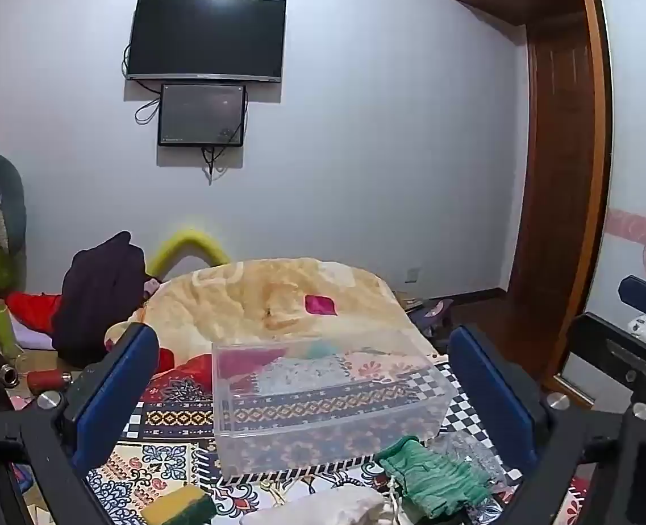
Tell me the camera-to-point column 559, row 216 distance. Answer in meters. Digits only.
1.85
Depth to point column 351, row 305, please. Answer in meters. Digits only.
0.97
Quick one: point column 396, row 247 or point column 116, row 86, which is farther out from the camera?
point column 396, row 247
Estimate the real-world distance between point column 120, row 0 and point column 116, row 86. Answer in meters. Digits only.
0.47
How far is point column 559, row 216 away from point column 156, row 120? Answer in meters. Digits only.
2.37
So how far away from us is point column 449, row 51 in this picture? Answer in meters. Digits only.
1.73
